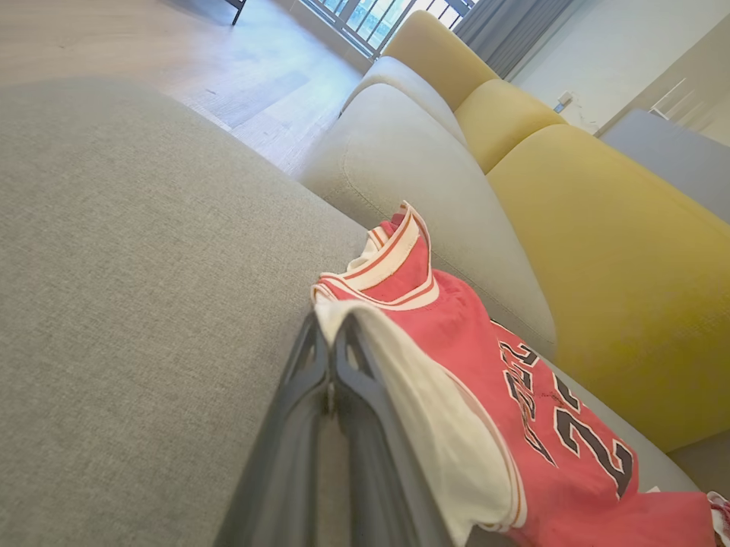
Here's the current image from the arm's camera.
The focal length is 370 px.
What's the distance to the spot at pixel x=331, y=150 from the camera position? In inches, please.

That's 27 inches.

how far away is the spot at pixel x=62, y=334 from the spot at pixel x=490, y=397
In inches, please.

Around 9 inches, point to point.

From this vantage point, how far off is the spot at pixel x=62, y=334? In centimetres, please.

Its depth is about 14 centimetres.

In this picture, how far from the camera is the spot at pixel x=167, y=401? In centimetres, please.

Looks like 15 centimetres.

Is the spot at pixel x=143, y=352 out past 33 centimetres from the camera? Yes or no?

No

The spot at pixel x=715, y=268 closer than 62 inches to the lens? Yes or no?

Yes

